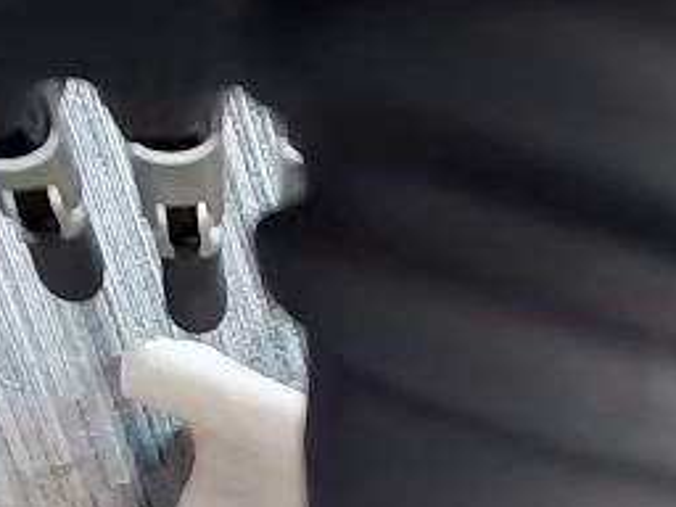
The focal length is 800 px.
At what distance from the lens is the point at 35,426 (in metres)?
0.546

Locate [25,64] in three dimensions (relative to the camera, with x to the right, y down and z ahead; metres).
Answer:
(-0.037, -0.022, 0.099)

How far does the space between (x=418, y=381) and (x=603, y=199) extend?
0.057 ft

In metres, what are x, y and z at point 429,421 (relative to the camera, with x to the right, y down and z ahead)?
(0.007, 0.012, 0.059)

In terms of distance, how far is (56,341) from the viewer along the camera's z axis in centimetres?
55.9

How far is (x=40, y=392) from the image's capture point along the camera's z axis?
0.551m

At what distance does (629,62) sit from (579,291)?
1.4 centimetres

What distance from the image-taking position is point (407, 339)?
0.057 meters

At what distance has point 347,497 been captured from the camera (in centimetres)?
6.5

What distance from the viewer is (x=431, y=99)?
0.170 ft

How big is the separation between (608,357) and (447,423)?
12 mm

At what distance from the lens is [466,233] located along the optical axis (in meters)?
0.054

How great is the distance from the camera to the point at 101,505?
0.556m

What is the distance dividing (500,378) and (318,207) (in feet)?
0.062

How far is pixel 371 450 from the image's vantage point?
0.204 ft

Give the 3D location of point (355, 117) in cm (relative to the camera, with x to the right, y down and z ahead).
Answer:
(0.1, -0.9, 5.6)
